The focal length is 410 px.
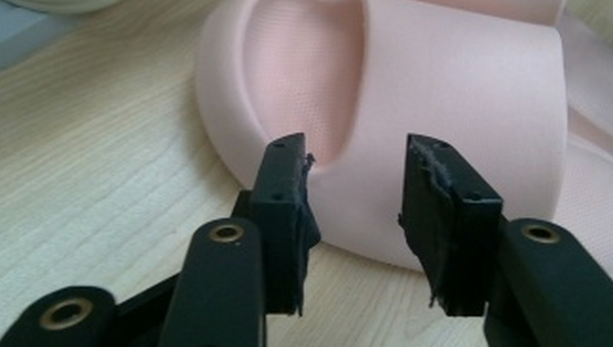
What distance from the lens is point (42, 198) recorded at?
0.147 m

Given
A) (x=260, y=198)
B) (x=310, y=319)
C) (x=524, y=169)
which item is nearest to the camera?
(x=260, y=198)

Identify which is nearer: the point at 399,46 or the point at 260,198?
the point at 260,198

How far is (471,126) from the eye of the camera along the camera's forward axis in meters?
0.146

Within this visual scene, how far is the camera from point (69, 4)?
0.154m

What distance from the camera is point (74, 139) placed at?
0.158m

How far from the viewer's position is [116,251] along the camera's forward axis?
150 mm

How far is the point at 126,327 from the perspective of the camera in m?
0.066

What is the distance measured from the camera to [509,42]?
0.509 feet

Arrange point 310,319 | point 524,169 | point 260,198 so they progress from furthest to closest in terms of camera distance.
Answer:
point 310,319, point 524,169, point 260,198

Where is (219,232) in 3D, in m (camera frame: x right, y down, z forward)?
(-0.016, 0.011, 0.076)

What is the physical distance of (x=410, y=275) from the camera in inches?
7.36

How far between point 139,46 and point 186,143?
50 millimetres

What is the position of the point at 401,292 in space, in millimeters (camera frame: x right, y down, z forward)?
(42, 53, 183)

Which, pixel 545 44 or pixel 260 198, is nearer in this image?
pixel 260 198

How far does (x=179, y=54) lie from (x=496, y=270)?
16.0cm

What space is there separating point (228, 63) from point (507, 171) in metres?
0.107

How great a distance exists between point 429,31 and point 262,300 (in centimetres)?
13.2

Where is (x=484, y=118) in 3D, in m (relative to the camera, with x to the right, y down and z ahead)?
(0.064, -0.020, 0.145)

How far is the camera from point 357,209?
0.505 feet

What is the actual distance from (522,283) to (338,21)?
0.460 ft

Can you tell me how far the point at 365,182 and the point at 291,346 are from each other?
69mm
